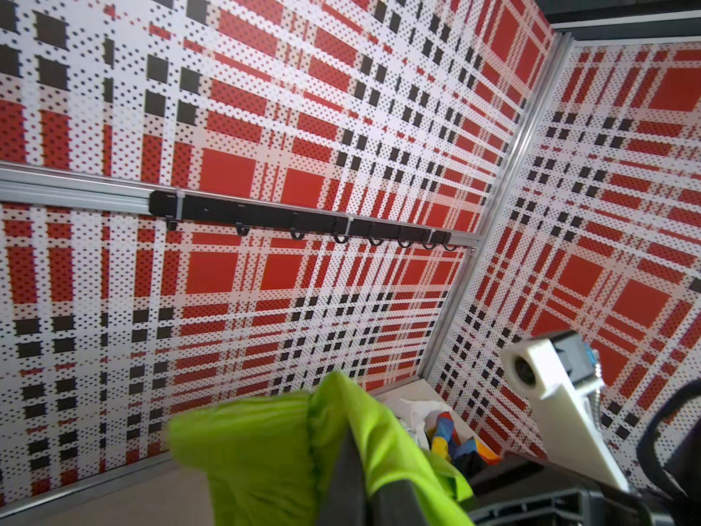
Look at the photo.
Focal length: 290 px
Please tell me whether the spot at pixel (x=534, y=272) or the spot at pixel (x=180, y=361) is farther from the camera. Answer in a sentence. For the spot at pixel (x=534, y=272) versus the spot at pixel (x=180, y=361), the deeper object is the spot at pixel (x=534, y=272).
Please tell me whether the spot at pixel (x=346, y=506) or the spot at pixel (x=587, y=314) is farther from the camera. Answer in a sentence. For the spot at pixel (x=346, y=506) versus the spot at pixel (x=587, y=314), the deeper object is the spot at pixel (x=587, y=314).
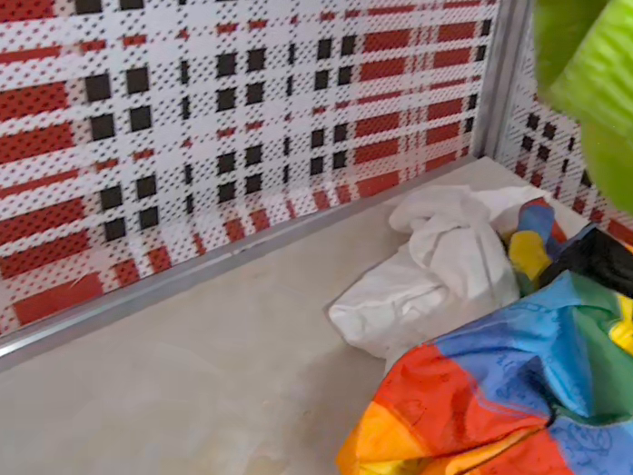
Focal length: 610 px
Please tell me whether the spot at pixel (x=550, y=440) or the spot at pixel (x=54, y=428) is farther from the camera. Answer in a sentence. For the spot at pixel (x=550, y=440) versus the spot at pixel (x=54, y=428), the deeper object is the spot at pixel (x=54, y=428).
Please tell me whether the spot at pixel (x=573, y=369) or the spot at pixel (x=418, y=310) is farther from the camera. Answer in a sentence. For the spot at pixel (x=573, y=369) versus the spot at pixel (x=418, y=310), the deeper object is the spot at pixel (x=418, y=310).
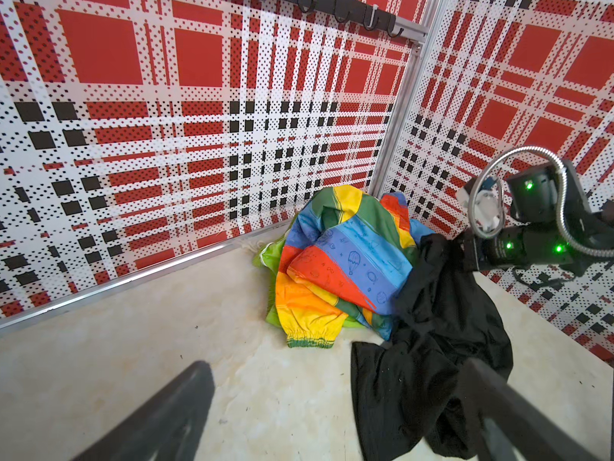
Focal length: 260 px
Please tell me whether the spot at pixel (x=190, y=198) or the spot at pixel (x=200, y=427) is farther from the camera. Answer in a sentence. For the spot at pixel (x=190, y=198) versus the spot at pixel (x=200, y=427), the deeper object is the spot at pixel (x=190, y=198).
Please tell me whether the spot at pixel (x=212, y=160) or the spot at pixel (x=134, y=88) is farther from the camera. Answer in a sentence. For the spot at pixel (x=212, y=160) versus the spot at pixel (x=134, y=88), the deeper object is the spot at pixel (x=212, y=160).
